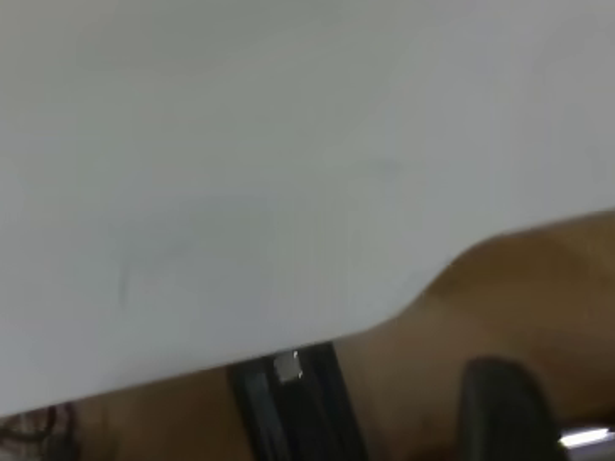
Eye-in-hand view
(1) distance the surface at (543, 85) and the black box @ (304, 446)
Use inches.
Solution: 35.3
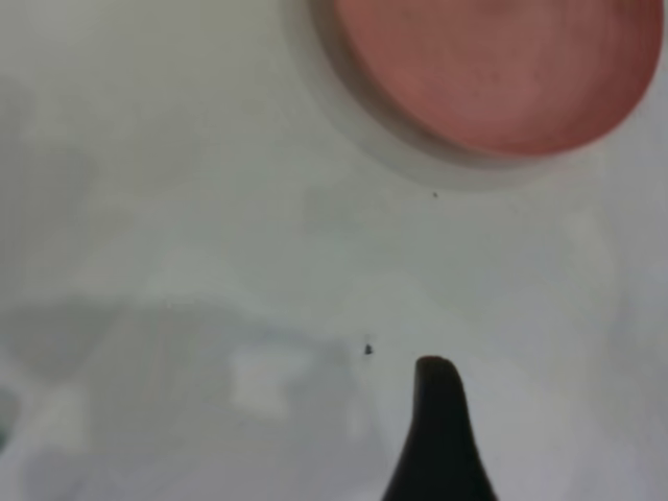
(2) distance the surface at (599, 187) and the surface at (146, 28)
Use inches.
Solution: 10.1
